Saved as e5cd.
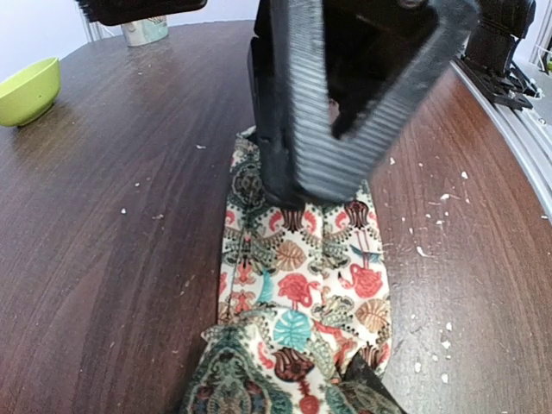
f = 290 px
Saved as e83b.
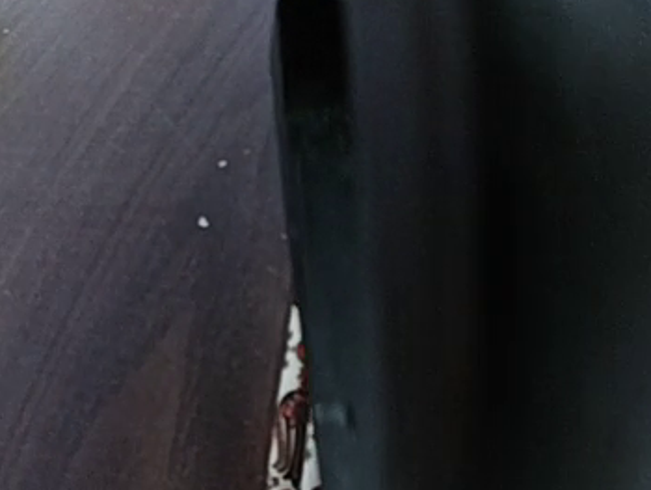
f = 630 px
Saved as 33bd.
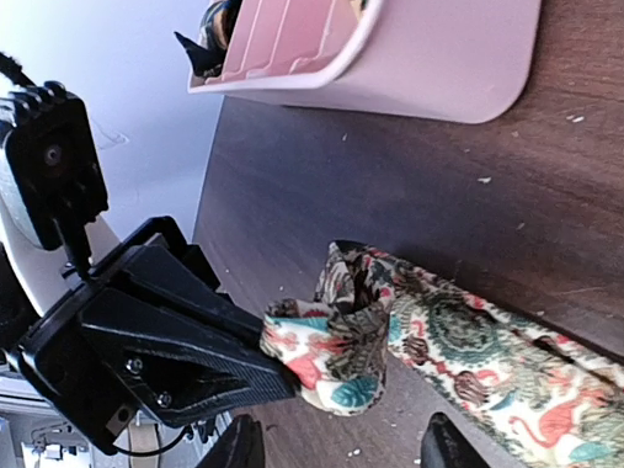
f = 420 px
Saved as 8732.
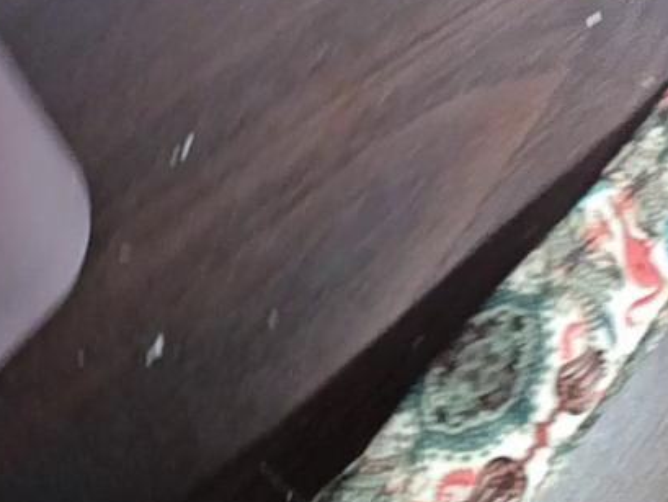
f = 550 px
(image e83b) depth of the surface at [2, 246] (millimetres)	161
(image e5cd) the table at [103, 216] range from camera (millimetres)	148
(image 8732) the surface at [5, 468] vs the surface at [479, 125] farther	surface at [479, 125]
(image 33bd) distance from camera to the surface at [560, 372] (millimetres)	114
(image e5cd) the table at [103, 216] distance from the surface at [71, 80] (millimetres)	329
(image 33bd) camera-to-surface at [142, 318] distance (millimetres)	135
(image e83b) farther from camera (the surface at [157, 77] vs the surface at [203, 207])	surface at [157, 77]
